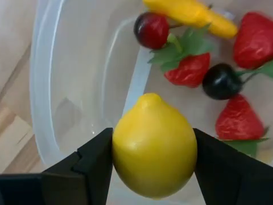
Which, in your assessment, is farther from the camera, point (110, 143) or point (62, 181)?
point (110, 143)

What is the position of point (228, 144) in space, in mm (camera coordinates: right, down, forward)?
(66, 30, 132)

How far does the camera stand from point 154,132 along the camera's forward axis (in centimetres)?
7.9

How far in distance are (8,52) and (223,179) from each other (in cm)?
21.9

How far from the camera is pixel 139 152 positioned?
0.256 feet

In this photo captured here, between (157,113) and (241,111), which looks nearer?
(157,113)

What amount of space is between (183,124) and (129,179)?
3.5 cm

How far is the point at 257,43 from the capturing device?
0.108m

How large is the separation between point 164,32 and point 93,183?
93 millimetres

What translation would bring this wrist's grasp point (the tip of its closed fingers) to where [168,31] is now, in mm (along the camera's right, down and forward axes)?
(12, -66, 9)

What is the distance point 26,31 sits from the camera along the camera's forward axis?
0.178 meters

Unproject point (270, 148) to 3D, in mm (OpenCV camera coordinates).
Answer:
(125, 43, 171)

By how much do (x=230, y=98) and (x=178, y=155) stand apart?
0.076 meters

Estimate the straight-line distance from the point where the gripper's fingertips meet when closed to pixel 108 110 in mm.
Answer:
84

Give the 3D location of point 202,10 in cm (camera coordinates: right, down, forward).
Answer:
(4.0, -5.6, 11.3)

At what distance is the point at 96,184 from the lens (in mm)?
73

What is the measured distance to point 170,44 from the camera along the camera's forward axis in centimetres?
12.5

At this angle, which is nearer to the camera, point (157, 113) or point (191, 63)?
point (157, 113)

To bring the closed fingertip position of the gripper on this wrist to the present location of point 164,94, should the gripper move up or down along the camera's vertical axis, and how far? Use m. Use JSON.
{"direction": "up", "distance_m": 0.027}

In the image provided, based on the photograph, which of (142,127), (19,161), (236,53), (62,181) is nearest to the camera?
(62,181)

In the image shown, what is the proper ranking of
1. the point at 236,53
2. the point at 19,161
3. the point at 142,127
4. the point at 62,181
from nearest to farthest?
the point at 62,181 < the point at 142,127 < the point at 236,53 < the point at 19,161

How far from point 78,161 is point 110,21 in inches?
5.05

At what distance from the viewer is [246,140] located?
127 mm

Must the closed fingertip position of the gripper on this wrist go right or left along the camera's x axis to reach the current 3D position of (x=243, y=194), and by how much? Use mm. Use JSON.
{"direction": "right", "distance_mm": 26}

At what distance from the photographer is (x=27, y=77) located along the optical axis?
19.5cm

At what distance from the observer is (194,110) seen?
0.147 m

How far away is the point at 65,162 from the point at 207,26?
4.30 inches
